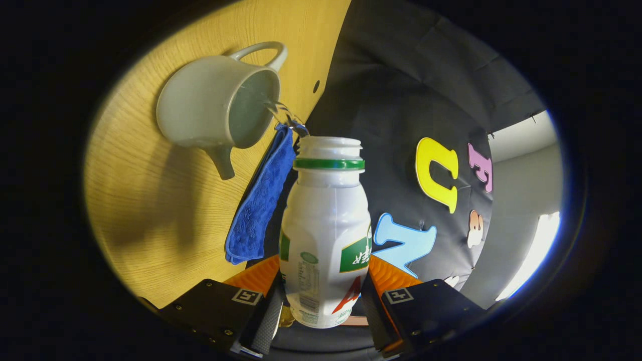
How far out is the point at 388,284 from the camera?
0.077 m

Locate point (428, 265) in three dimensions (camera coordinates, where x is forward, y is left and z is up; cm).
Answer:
(46.7, -43.5, -38.1)

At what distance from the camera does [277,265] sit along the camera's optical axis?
107 millimetres

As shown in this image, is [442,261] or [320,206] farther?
[442,261]

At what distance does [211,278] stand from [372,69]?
38.52 inches

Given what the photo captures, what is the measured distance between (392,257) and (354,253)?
50.0 centimetres

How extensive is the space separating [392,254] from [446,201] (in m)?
0.348

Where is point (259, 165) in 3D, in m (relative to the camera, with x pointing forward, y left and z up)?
(0.320, 0.136, 0.045)

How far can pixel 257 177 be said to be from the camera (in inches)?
12.10

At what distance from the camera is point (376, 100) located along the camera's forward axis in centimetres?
56.2

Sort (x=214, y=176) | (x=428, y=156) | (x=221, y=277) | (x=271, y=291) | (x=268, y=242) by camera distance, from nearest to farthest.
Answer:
(x=271, y=291), (x=214, y=176), (x=221, y=277), (x=268, y=242), (x=428, y=156)

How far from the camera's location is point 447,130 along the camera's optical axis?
0.580m

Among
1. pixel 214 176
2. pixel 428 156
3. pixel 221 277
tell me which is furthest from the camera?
pixel 428 156

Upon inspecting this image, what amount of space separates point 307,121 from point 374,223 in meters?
0.490

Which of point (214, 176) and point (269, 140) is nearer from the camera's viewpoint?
point (214, 176)

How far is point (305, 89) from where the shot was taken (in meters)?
0.392

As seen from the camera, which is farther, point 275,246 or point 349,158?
point 275,246

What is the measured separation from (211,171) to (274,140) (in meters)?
0.186

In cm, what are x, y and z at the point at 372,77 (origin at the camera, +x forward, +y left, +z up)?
(52.5, -21.8, 52.5)

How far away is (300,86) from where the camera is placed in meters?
0.343

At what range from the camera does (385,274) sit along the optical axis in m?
0.090

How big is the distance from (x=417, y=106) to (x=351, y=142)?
744 mm

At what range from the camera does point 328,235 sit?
0.075 metres
